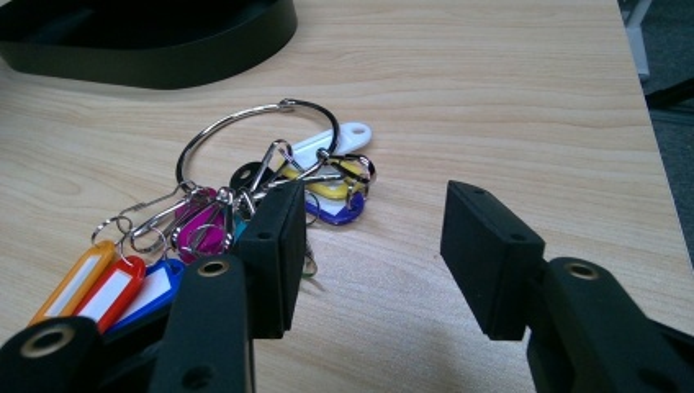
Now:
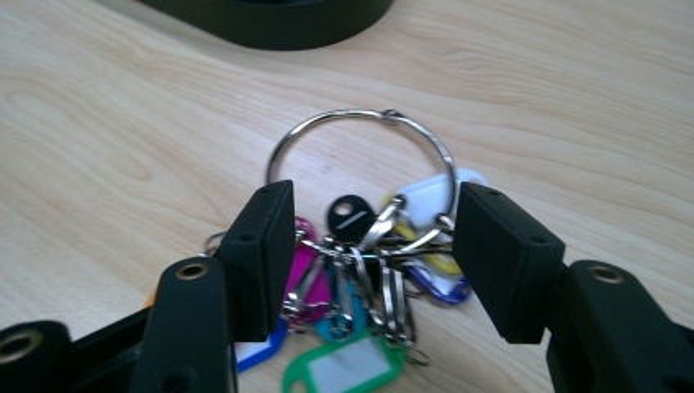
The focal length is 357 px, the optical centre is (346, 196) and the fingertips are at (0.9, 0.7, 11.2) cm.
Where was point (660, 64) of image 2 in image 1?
[516, 27]
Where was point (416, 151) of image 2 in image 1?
[311, 124]
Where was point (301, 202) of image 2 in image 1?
[212, 180]
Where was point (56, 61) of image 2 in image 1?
[14, 131]
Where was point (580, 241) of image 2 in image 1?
[463, 155]
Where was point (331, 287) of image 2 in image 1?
[227, 226]
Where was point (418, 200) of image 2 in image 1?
[306, 150]
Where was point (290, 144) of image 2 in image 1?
[202, 143]
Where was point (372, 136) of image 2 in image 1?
[273, 123]
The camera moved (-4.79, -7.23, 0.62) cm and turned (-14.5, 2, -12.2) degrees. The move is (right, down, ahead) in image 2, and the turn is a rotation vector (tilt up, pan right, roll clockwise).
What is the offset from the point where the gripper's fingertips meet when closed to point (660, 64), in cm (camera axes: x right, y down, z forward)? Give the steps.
Match in image 1: (516, 27)
Lens distortion: small
Corrected for the turn = (516, 27) rotated by (14.5, -2, 12.2) degrees = (572, -48)
Shift in y = -48 - 64 = -112 px
Pixels from centre = -48 - 196 = -244 px
Depth = (focal length × move down - pixels from centre × move ahead) / shift = (357 × (-7.23) - (-244) × 0.62) / (-112) = (-2581.11 - (-151.28)) / (-112) = -2429.83 / (-112) = 21.7 cm
Right of the camera ≈ 19.3 cm
Down from the camera ≈ -8.1 cm
From the fingertips = (right, down, depth) - fingertips = (19.3, -8.1, 21.7) - (0.9, 0.7, 11.2) = (18.4, -8.8, 10.5) cm
Is that point where the fingertips would close? no
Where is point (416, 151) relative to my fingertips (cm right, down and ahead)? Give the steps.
Match in image 1: (311, 124)
Lens distortion: small
Corrected for the turn = (311, 124) rotated by (14.5, -2, 12.2) degrees = (322, 15)
Shift in y = 15 - 151 = -136 px
Pixels from centre = 15 - 196 = -181 px
Depth = (focal length × move down - pixels from centre × move ahead) / shift = (357 × (-7.23) - (-181) × 0.62) / (-136) = (-2581.11 - (-112.22)) / (-136) = -2468.89 / (-136) = 18.2 cm
Right of the camera = (x - centre x) × depth / focal length = (416 - 346) × 18.2 / 357 = 3.6 cm
Down from the camera = (y - centre y) × depth / focal length = (151 - 196) × 18.2 / 357 = -2.3 cm
From the fingertips = (right, down, depth) - fingertips = (3.6, -2.3, 18.2) - (0.9, 0.7, 11.2) = (2.7, -3.0, 7.0) cm
Is that point where the fingertips would close? no
